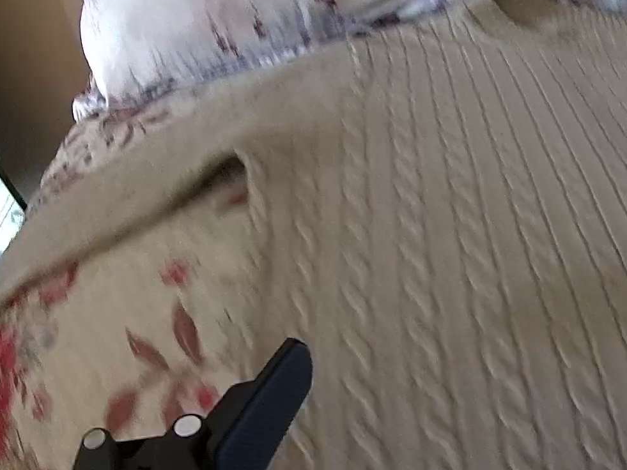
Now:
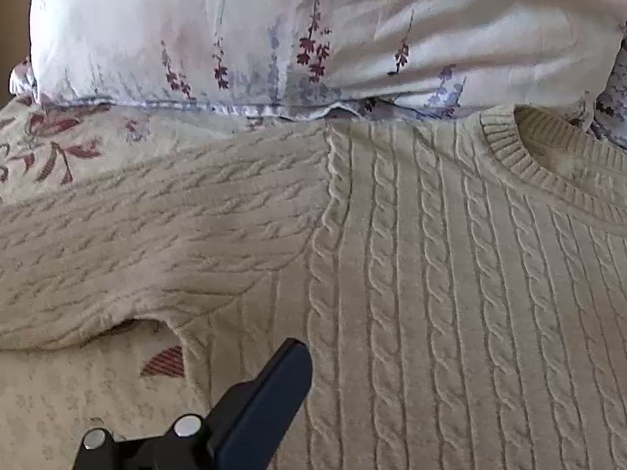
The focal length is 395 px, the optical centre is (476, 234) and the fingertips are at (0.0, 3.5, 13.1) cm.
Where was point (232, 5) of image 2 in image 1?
out of view
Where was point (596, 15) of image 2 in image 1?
out of view
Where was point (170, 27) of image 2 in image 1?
[212, 3]
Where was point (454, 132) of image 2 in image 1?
[447, 19]
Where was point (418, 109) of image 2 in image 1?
[416, 13]
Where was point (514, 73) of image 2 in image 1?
out of view
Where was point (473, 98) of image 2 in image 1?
out of view
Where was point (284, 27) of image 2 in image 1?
out of view
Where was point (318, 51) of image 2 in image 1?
out of view
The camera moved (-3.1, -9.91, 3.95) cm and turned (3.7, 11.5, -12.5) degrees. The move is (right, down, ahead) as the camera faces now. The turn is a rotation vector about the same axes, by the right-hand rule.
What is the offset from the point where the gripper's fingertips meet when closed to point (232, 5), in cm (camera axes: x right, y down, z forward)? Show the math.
Same point in image 1: out of view, so can't triangulate
Depth by eye: about 16.5 cm
Right of the camera: about -14.0 cm
Down from the camera: about -13.1 cm
From the fingertips = (right, down, depth) - fingertips = (-14.0, -13.1, 16.5) - (0.0, 3.5, 13.1) = (-14.0, -16.6, 3.4) cm
Between the fingers? no
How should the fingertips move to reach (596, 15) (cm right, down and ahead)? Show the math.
Same point in image 1: out of view, so can't triangulate
Depth by eye: about 25.6 cm
Right of the camera: about 9.1 cm
Down from the camera: about -16.6 cm
From the fingertips = (right, down, depth) - fingertips = (9.1, -16.6, 25.6) - (0.0, 3.5, 13.1) = (9.1, -20.1, 12.5) cm
Between the fingers? no
